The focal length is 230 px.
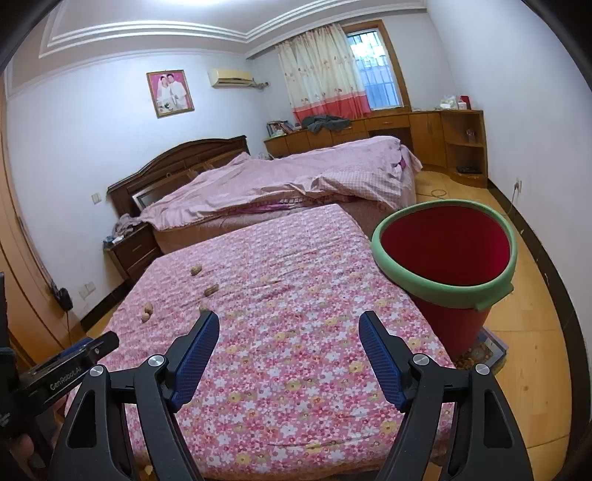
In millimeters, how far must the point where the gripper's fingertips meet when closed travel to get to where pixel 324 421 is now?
107

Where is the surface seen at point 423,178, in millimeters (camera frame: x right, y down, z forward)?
(1531, -871, 2233)

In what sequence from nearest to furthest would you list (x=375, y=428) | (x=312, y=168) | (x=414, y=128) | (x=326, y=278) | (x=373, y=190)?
(x=375, y=428)
(x=326, y=278)
(x=373, y=190)
(x=312, y=168)
(x=414, y=128)

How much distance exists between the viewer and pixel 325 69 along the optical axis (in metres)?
2.563

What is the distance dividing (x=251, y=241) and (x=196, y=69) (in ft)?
10.399

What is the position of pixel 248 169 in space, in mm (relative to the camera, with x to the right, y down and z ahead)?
(-453, -904, 2334)

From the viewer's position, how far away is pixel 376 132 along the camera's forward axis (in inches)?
102.83

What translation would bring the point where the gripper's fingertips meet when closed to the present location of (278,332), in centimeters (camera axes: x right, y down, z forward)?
(-1.6, 5.7, 12.9)

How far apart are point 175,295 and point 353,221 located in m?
0.394

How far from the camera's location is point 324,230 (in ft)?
1.498

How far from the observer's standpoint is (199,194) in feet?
5.950

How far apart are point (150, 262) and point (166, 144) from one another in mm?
1353

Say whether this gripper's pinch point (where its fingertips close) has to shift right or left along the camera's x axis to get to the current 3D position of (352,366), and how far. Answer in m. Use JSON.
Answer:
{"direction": "right", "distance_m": 0.057}

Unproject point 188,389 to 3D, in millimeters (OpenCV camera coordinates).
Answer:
(-39, 52, 70)

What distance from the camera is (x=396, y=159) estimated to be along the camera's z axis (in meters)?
1.206

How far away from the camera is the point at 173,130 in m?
2.095

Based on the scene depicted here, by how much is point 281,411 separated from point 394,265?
21.4 cm

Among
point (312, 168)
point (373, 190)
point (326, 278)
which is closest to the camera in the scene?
point (326, 278)

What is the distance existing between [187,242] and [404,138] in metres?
2.812

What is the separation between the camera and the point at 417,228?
396 mm

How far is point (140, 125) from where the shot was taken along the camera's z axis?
173.5cm

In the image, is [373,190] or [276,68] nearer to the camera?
[373,190]

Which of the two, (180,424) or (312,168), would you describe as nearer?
(180,424)

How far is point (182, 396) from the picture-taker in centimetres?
6.4

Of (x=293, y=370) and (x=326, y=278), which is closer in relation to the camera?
(x=293, y=370)

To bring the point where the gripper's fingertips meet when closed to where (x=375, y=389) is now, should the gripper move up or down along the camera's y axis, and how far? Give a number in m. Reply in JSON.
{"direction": "down", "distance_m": 0.080}

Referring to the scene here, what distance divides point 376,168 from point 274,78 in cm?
348.5
